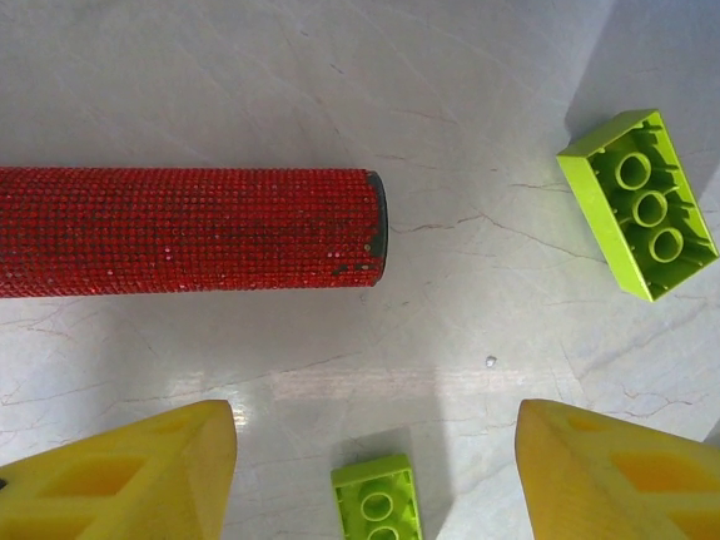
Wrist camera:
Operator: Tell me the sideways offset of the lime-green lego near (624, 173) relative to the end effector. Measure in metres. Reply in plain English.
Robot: Measured sideways from the fingers, the position of the lime-green lego near (624, 173) is 0.092 m to the right.
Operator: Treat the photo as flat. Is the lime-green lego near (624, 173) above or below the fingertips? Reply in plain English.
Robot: In the photo, the lime-green lego near (624, 173) is above the fingertips.
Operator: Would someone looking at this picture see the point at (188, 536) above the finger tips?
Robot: No.
